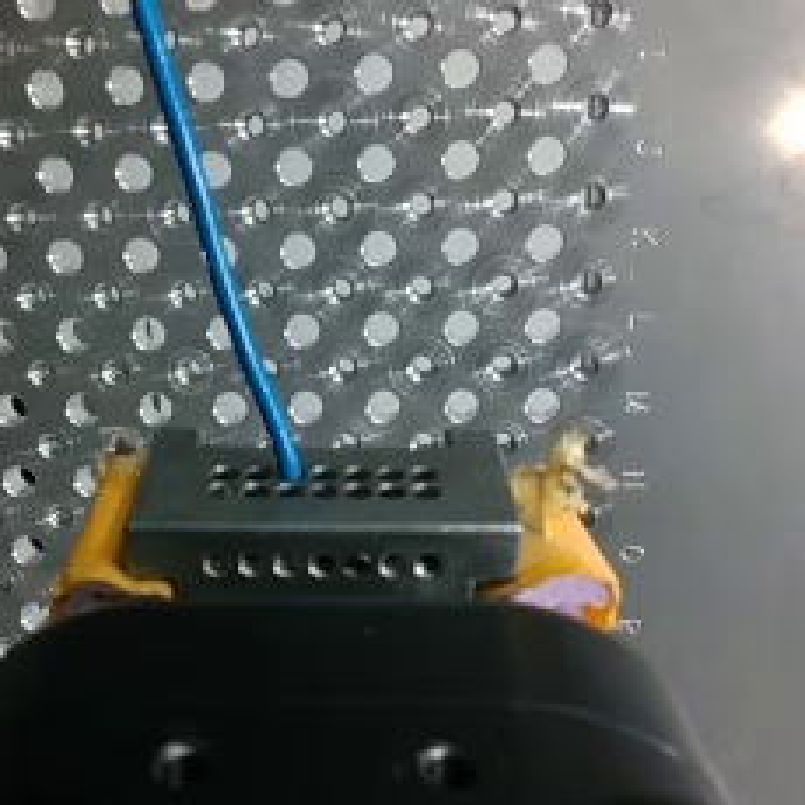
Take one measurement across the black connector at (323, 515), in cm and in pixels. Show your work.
True size ≈ 4.4 cm
Endpoints: (131, 513), (519, 518)
Apparent size = sqrt((519 - 131)^2 + (518 - 513)^2) = 388 px
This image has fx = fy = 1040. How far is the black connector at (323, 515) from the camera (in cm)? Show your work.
Depth = focal length * true size / apparent size = 1040 * 4.4 / 388 = 11.8 cm
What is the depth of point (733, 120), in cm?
24.1
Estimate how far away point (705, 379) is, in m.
0.258
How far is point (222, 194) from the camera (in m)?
0.260
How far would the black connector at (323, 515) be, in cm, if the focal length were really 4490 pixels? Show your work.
Depth = focal length * true size / apparent size = 4490 * 4.4 / 388 = 50.9 cm
